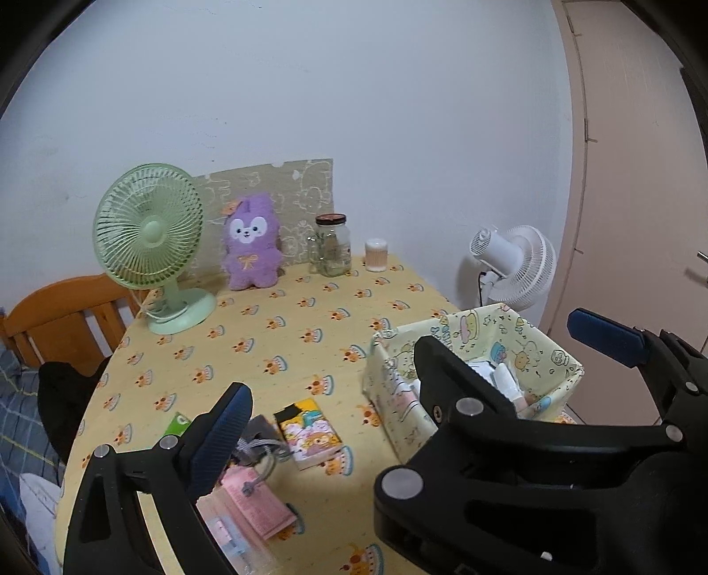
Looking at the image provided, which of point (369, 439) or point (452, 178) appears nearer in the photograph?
point (369, 439)

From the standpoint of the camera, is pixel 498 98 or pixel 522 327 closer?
pixel 522 327

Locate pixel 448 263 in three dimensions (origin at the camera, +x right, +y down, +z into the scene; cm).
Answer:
(31.1, -15.6, 88.4)

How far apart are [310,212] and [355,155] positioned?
0.637ft

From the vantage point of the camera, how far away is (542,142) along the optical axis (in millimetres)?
741

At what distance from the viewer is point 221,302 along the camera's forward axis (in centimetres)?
55.4

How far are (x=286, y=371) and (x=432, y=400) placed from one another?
0.324m

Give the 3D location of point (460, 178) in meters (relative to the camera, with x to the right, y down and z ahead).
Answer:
(0.323, -0.412, 0.742)

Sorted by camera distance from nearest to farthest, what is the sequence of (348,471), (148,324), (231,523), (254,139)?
(231,523), (348,471), (148,324), (254,139)

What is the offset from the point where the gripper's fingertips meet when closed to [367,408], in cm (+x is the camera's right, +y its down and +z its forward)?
(1.3, 8.5, 18.7)

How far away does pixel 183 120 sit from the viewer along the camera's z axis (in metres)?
0.438

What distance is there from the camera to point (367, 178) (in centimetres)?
67.1

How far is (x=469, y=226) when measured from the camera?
0.838 metres

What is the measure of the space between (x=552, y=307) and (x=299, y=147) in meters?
1.285

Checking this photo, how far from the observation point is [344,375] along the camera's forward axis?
0.365 meters

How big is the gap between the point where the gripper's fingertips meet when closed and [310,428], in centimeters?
16.5

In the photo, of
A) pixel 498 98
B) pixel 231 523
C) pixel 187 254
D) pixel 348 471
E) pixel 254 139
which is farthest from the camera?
pixel 498 98

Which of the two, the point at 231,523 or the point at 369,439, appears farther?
the point at 369,439

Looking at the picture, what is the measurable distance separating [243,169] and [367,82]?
0.396m

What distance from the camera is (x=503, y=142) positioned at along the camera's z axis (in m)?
0.711

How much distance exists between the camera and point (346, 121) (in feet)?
1.887

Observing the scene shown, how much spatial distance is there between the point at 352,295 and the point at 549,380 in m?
0.402

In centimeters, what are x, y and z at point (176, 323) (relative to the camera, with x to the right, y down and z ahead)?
(-36.2, 2.7, 46.0)

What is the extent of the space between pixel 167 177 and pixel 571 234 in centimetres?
139.3

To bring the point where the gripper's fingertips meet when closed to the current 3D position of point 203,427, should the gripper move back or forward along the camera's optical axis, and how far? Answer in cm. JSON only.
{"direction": "back", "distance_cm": 5.4}

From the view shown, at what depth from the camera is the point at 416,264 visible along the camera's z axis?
2.777ft

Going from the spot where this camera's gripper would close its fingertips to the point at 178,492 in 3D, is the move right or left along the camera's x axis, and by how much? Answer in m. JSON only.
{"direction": "left", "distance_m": 0.045}
